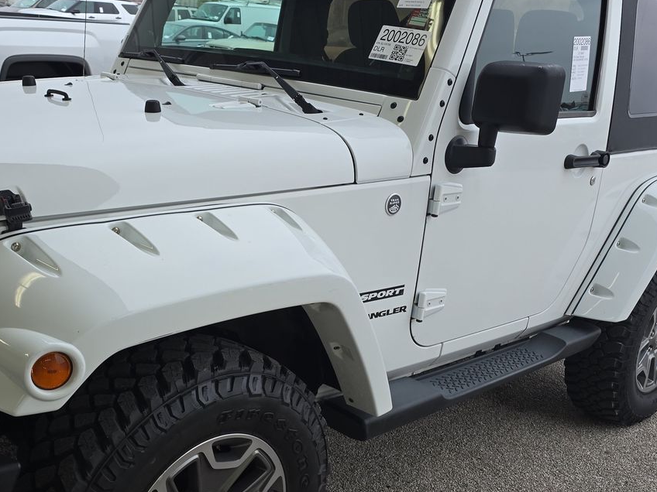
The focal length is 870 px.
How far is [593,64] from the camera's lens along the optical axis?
3280mm

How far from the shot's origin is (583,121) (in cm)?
322

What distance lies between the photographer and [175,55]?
10.9 feet

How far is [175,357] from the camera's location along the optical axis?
6.55 ft

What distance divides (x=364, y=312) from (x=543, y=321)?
4.59 ft

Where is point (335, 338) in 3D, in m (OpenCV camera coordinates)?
(0.02, 0.25, 2.29)

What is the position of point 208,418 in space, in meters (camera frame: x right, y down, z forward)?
(-0.28, 0.40, 1.97)

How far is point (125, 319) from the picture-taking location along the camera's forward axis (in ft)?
5.64

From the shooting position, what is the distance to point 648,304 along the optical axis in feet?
12.2

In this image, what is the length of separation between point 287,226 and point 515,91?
72cm

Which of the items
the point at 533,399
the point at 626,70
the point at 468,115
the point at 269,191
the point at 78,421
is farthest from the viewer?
the point at 533,399

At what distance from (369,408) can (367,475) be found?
1.03 meters

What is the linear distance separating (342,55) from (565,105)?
849 mm

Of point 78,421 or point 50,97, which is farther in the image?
point 50,97

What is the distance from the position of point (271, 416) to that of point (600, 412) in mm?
2259

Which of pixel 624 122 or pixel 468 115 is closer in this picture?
pixel 468 115

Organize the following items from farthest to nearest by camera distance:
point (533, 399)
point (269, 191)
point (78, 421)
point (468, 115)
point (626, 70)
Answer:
point (533, 399) > point (626, 70) > point (468, 115) > point (269, 191) > point (78, 421)

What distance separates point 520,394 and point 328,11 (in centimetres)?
223

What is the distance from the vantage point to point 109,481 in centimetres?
182

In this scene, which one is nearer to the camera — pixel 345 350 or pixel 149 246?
pixel 149 246

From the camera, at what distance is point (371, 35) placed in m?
2.80

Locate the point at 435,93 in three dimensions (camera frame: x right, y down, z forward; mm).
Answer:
(306, -440, 2611)

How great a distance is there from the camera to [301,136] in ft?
7.79
